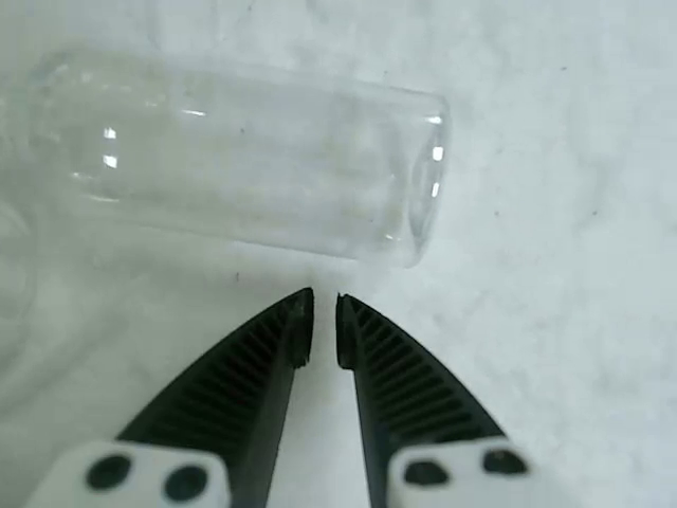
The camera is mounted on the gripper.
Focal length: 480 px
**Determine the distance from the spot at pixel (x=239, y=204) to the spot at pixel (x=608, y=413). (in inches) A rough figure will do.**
5 inches

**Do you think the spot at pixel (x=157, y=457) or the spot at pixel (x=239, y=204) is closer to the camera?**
the spot at pixel (x=157, y=457)

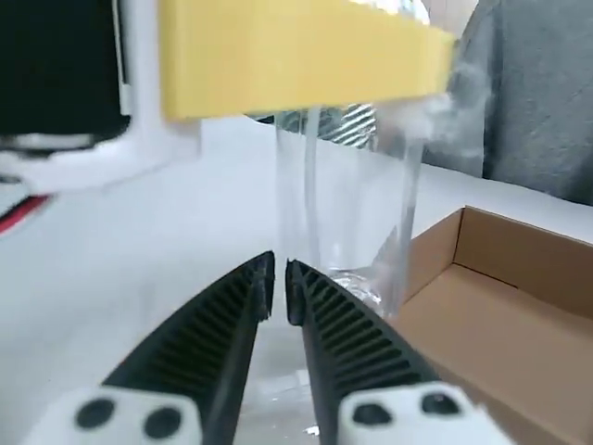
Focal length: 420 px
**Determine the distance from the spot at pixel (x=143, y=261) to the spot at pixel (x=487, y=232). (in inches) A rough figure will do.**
11 inches

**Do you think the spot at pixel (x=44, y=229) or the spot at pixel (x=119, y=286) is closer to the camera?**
the spot at pixel (x=119, y=286)

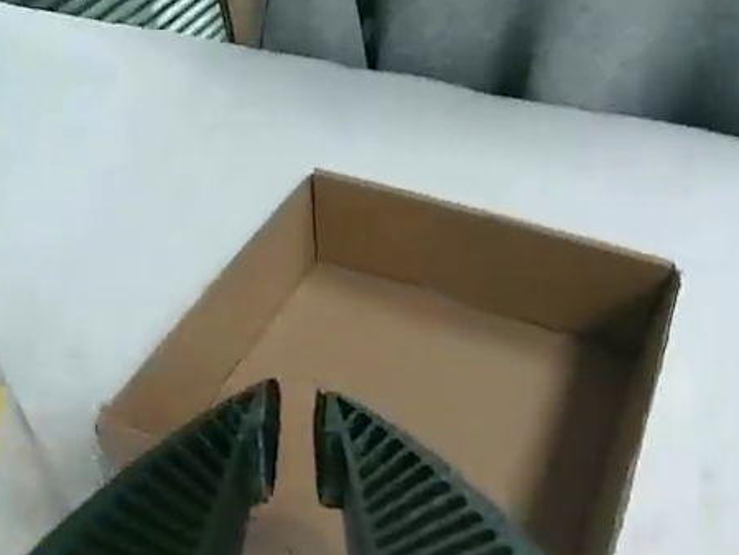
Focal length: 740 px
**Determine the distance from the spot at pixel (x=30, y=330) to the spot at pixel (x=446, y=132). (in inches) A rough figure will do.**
10 inches

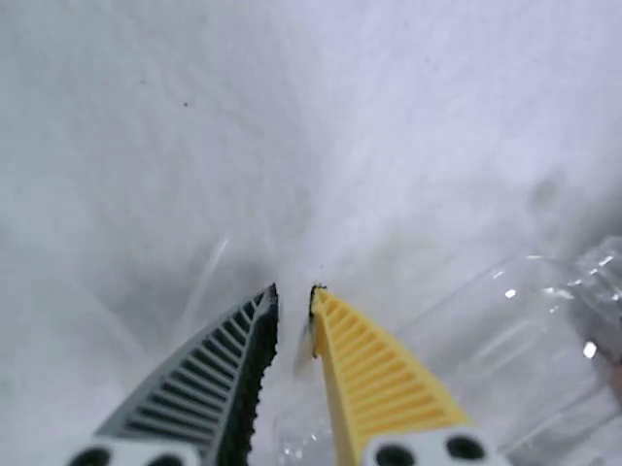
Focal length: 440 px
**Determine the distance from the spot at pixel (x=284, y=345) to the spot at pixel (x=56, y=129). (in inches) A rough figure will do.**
4 inches

